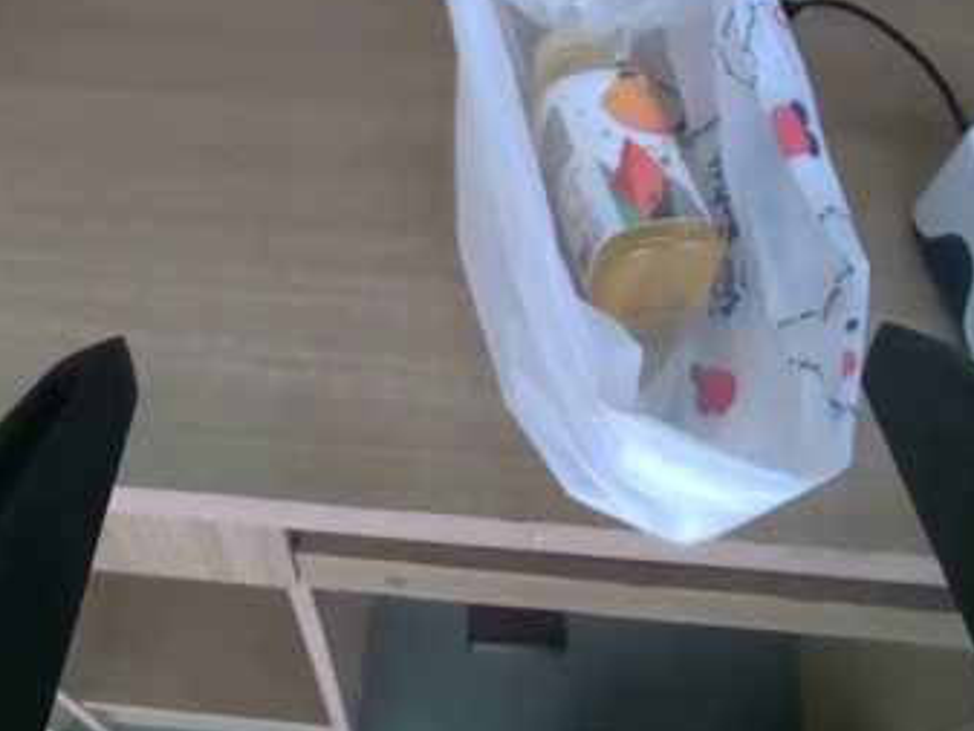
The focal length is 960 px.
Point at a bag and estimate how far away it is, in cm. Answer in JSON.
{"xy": [654, 449], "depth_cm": 34.4}
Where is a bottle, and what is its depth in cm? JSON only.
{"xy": [643, 238], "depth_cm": 43.6}
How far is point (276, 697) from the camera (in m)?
0.959
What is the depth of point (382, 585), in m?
0.541
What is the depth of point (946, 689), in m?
0.773
